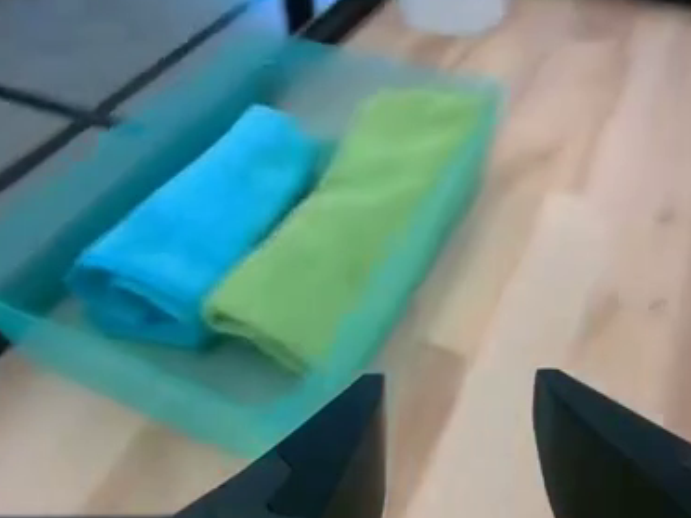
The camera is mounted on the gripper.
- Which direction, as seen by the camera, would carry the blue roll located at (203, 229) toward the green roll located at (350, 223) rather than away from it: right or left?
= right
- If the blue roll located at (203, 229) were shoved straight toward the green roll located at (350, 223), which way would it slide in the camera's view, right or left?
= right
